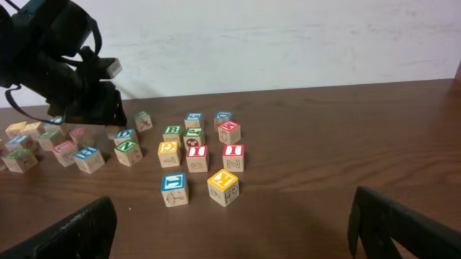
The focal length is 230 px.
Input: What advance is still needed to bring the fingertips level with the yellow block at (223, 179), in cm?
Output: 17.8 centimeters
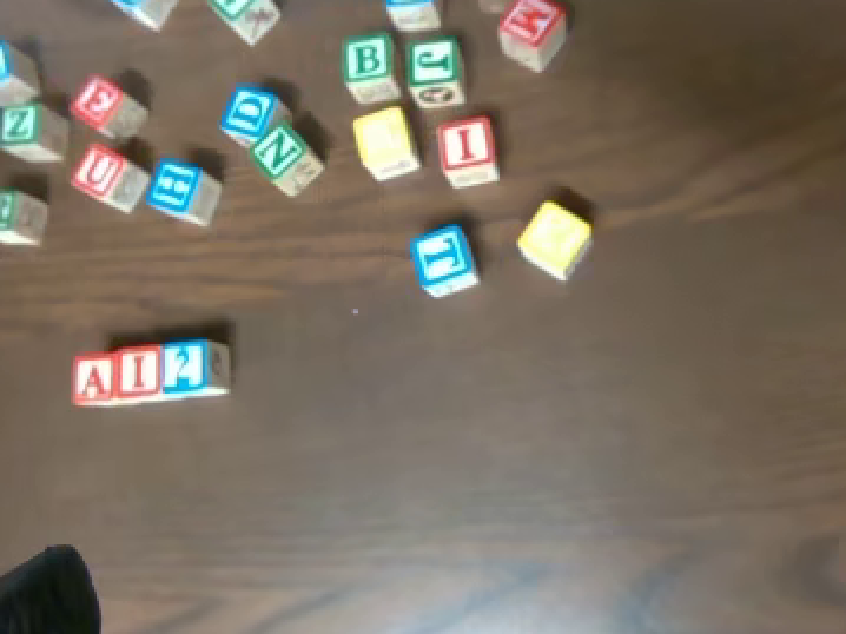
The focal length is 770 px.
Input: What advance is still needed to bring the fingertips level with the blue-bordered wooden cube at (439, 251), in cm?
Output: 34.0 centimeters
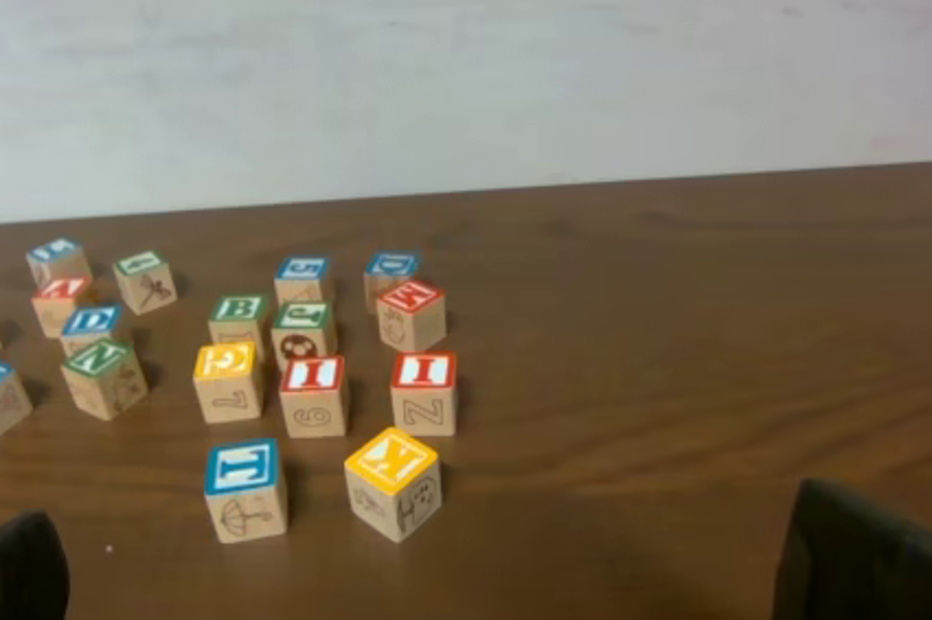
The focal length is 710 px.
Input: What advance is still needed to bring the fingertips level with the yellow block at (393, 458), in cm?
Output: 17.8 centimeters
